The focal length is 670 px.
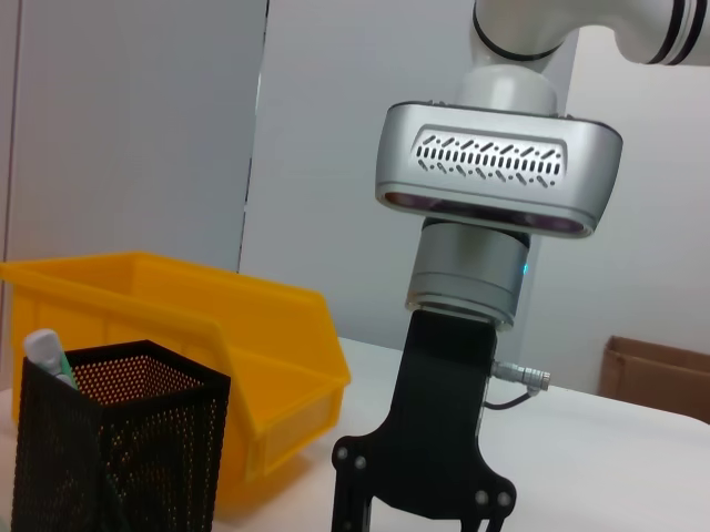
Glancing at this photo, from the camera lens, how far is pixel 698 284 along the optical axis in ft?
7.937

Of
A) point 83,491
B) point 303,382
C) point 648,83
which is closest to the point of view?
point 83,491

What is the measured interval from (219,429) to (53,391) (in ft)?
0.255

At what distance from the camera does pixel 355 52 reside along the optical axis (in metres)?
0.881

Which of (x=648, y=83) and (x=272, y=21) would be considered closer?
(x=272, y=21)

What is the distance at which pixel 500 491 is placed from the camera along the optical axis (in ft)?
0.979

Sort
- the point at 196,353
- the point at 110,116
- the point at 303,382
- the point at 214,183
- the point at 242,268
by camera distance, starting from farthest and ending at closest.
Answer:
1. the point at 242,268
2. the point at 214,183
3. the point at 110,116
4. the point at 303,382
5. the point at 196,353

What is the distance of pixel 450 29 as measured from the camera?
0.868 meters

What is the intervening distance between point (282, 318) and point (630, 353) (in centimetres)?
224.8

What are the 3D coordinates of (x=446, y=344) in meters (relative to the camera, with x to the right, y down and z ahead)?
(0.045, 0.034, 0.309)

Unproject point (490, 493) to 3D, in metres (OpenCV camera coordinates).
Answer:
(0.063, 0.098, 0.297)

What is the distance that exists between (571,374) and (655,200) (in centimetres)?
68.7

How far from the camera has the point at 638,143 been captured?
2.342 metres

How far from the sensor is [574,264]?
8.051 feet

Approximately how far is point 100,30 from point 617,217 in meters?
2.158

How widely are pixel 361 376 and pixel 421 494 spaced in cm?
41.3

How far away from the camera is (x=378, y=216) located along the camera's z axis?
906 mm

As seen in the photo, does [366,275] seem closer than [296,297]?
No

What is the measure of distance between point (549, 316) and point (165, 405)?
92.25 inches

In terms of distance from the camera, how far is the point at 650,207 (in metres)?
2.385

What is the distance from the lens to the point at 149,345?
373mm

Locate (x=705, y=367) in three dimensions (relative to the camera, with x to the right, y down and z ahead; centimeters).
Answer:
(128.5, 35.3, 245.4)

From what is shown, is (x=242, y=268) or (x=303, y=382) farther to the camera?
(x=242, y=268)
